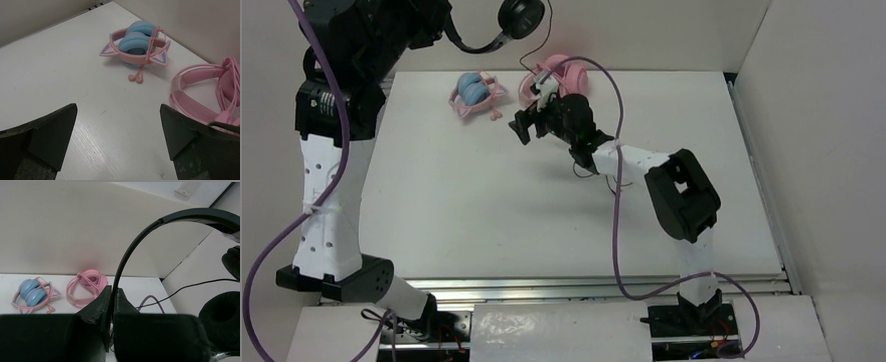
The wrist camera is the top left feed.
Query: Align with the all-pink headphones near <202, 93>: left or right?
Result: Right.
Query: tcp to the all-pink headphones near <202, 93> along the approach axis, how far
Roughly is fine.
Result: 14 cm.
